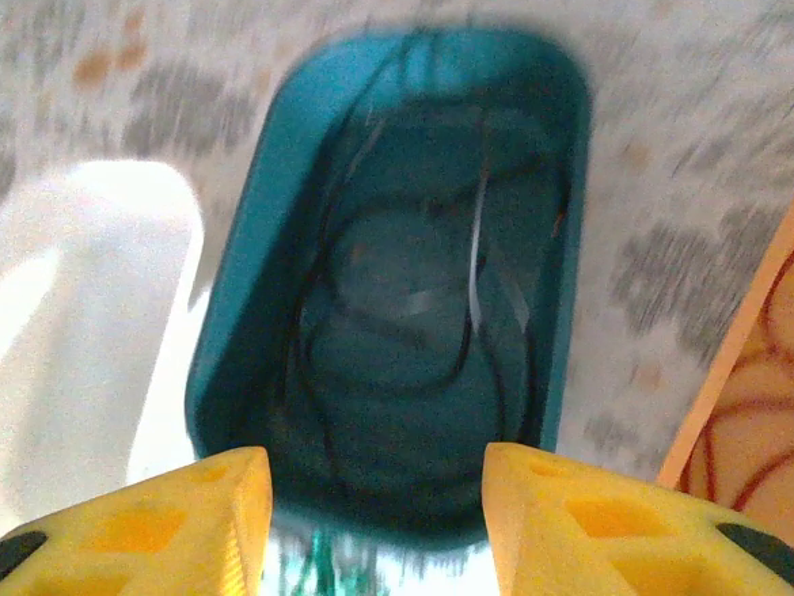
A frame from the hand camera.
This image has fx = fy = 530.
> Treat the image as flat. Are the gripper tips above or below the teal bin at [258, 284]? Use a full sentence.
The gripper tips appear below the teal bin at [258, 284] in the image.
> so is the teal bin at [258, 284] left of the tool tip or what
yep
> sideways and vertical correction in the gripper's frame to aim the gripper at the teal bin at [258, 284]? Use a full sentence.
Move the gripper 5.9 centimeters to the left and 5.5 centimeters down.
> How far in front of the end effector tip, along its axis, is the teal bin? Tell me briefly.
18.5 centimeters in the pointing direction.
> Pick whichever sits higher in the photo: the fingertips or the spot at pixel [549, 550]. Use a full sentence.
The fingertips are higher in the photo.
